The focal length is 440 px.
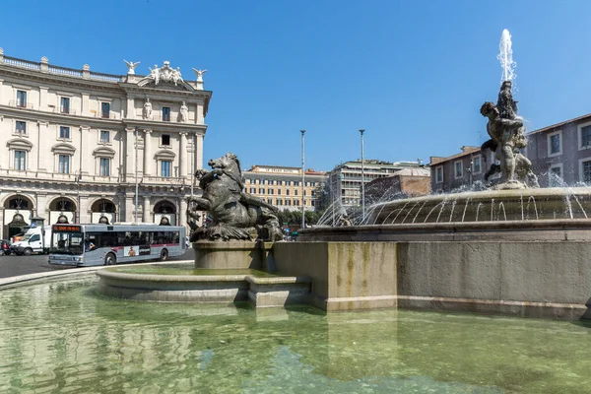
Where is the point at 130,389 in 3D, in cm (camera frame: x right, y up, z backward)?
(-124, -145, -329)

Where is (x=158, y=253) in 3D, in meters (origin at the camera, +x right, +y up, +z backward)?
(-8.40, -3.46, -26.66)

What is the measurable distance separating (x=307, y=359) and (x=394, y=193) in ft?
243

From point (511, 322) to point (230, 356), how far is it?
3451 millimetres

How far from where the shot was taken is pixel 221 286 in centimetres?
716

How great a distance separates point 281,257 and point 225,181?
2.87m

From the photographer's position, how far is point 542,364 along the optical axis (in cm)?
376

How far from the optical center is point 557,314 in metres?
5.40

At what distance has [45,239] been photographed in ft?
115

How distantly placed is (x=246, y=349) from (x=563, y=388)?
2.74 meters

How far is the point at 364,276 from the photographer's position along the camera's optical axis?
20.1 feet

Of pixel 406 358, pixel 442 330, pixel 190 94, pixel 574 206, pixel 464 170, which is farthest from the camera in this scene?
pixel 190 94

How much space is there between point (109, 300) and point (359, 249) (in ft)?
15.0

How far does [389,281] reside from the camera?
20.5ft

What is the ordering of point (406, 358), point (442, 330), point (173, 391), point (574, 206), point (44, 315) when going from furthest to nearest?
point (574, 206) > point (44, 315) > point (442, 330) > point (406, 358) > point (173, 391)

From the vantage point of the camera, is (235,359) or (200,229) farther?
(200,229)

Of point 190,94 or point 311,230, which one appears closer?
point 311,230

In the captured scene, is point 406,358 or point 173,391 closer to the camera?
point 173,391

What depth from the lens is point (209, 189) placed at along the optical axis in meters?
10.5

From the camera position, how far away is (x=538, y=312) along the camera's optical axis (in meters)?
5.48

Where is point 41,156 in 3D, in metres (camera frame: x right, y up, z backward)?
(-33.29, 5.36, -57.22)

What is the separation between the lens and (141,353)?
4266 mm

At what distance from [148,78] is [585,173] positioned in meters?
54.6
